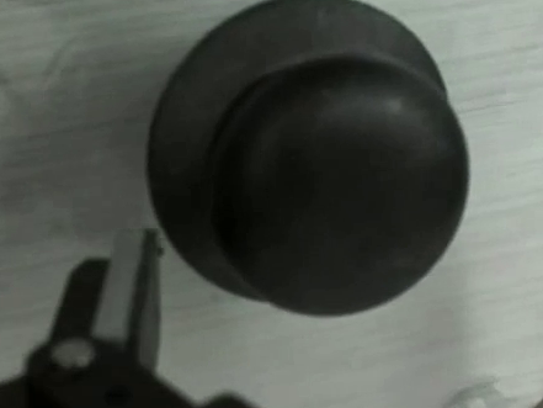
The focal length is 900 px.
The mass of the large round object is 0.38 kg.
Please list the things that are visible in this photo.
A dark round knob, a pale surface with a streaked grain, and part of a gripper are visible.
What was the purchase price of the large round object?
The photo cannot show its price.
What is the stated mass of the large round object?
The stated mass of the large round object is 0.38 kg.
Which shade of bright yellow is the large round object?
It is not yellow; it is black.
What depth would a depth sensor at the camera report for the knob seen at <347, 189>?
Looks like 5.7 in.
